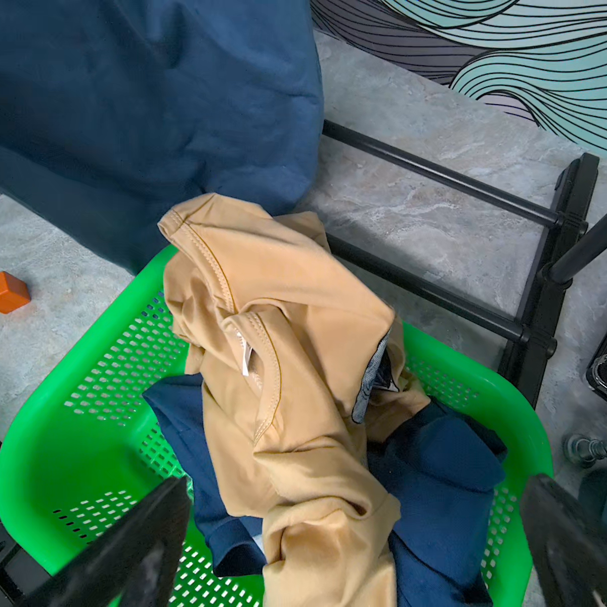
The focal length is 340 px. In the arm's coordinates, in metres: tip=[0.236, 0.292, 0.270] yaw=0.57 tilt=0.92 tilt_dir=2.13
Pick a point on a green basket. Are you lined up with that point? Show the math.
Green basket: pixel (84, 456)
Where the gripper would land, going straight down: (348, 487)
Offset right in the picture ≈ -0.232 m
Offset up in the picture ≈ 0.018 m
Picture right, in the arm's axes = (cos(yaw), sin(yaw)) = (cos(0.57), sin(0.57)) = (0.842, 0.540)
Picture up, in the arm's axes = (-sin(yaw), cos(yaw)) = (-0.540, 0.842)
Move = offset right × picture right + offset up × picture up = -0.232 × (0.842, 0.540) + 0.018 × (-0.540, 0.842) = (-0.205, -0.110) m
New position = tip + move = (0.236, 0.292) + (-0.205, -0.110) = (0.031, 0.182) m
Length of the move = √((-0.205)² + (-0.110)²) = 0.233 m
Lined up (within 0.02 m)? 0.233 ≥ 0.02, so no
